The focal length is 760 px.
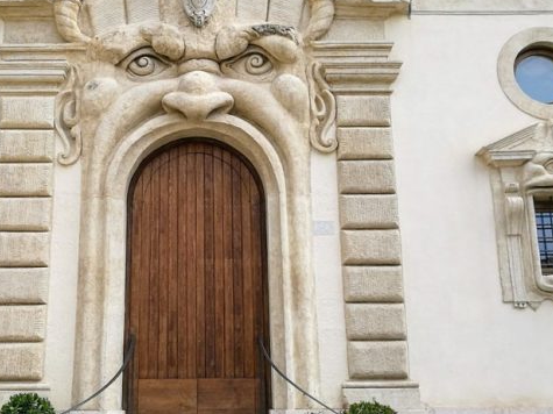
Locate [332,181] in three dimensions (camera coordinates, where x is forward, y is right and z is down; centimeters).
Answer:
(938, 67, -30)

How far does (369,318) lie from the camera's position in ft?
29.2

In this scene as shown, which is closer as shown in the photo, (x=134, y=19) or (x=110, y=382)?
(x=110, y=382)

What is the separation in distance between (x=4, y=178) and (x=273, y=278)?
136 inches

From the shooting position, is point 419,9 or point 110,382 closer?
point 110,382

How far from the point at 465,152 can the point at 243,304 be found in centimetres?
329

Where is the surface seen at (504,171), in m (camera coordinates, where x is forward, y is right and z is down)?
(9.50, 2.75, -0.43)

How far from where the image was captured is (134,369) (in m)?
8.86

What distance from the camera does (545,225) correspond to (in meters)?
9.54

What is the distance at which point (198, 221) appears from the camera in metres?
9.37

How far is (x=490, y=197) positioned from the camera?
948 cm

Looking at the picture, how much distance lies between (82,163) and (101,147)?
0.33 metres

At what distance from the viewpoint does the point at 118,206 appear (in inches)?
356

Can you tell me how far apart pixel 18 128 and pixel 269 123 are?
3.08m

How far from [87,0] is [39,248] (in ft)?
10.8

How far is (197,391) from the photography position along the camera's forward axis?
8.85 metres

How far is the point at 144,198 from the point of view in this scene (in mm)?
9439

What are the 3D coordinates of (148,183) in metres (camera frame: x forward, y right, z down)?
(9.50, -1.61, -0.30)

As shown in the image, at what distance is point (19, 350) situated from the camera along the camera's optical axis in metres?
8.42

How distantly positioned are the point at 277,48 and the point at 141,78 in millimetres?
1736
